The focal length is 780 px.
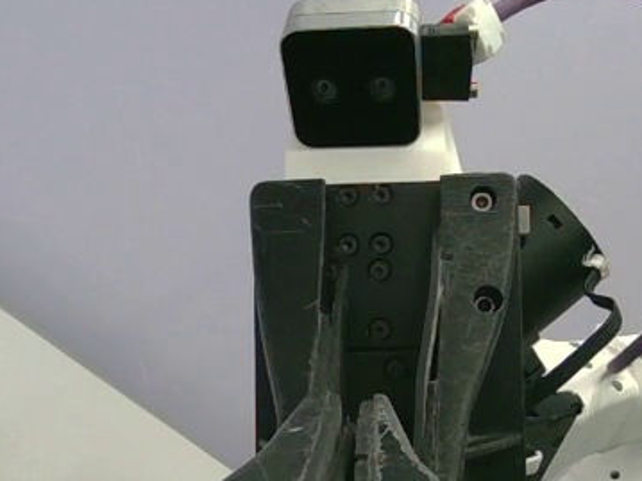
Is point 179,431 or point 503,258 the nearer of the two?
point 503,258

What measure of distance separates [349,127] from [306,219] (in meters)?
0.045

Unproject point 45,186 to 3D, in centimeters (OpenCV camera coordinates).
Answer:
(-29.2, -5.5, 85.9)

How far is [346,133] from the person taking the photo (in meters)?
0.256

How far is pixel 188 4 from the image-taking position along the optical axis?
2.632 feet

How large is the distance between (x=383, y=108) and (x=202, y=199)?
593mm

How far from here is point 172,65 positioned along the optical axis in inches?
32.03

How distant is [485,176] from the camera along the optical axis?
0.732 feet

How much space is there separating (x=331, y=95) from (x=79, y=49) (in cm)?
65.0

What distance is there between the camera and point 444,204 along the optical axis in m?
0.220

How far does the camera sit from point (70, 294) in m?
0.868

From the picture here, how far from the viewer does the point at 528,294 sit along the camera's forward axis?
0.298 m

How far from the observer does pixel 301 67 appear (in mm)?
244

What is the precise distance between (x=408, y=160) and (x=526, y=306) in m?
0.086

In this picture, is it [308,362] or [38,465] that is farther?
[38,465]

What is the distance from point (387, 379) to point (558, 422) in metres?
0.172

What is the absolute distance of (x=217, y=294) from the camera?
83.6 centimetres

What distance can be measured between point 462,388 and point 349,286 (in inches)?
2.08

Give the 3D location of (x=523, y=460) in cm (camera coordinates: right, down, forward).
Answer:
(5.8, 6.2, 21.1)

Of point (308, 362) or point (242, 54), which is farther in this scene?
point (242, 54)

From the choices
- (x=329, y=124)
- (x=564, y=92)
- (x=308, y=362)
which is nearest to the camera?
(x=308, y=362)

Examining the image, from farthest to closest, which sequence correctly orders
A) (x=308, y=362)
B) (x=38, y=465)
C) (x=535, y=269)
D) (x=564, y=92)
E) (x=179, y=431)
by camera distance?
(x=179, y=431) > (x=564, y=92) > (x=38, y=465) > (x=535, y=269) > (x=308, y=362)

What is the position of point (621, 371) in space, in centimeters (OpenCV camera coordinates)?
(16.2, 7.0, 40.0)
